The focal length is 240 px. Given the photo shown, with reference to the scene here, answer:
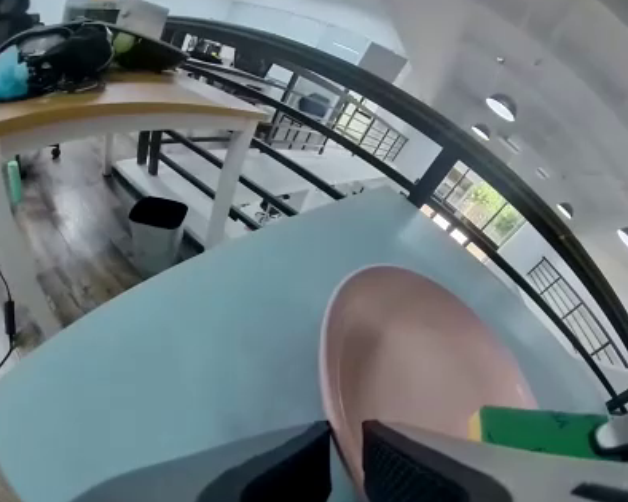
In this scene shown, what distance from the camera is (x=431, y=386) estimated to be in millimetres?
157

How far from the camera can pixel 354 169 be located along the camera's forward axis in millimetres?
4612

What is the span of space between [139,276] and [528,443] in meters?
1.33

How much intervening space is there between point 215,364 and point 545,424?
0.24 metres

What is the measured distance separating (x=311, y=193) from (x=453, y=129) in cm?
328.5

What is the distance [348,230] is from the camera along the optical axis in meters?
0.33

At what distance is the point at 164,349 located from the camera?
0.375 ft

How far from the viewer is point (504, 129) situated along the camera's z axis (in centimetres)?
476.5

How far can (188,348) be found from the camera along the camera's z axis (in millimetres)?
121

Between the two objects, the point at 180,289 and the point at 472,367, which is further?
the point at 472,367

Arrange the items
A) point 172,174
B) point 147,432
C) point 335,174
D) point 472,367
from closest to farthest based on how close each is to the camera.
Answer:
1. point 147,432
2. point 472,367
3. point 172,174
4. point 335,174

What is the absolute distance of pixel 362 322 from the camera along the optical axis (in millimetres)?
169

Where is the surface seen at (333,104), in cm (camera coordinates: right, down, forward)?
(23.8, -210.6, 332.8)

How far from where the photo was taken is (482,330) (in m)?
0.22

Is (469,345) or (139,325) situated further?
(469,345)

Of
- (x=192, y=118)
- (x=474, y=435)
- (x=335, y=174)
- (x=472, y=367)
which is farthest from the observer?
(x=335, y=174)

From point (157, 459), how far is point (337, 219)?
314 millimetres

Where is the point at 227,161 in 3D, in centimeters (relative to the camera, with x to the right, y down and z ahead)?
(-31.5, -33.0, 87.7)

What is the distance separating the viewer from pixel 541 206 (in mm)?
564

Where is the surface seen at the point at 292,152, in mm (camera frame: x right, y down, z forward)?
(-293, -1305, 3204)

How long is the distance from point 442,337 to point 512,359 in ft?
0.30

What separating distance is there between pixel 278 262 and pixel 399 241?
0.25 metres

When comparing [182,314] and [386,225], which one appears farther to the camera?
[386,225]
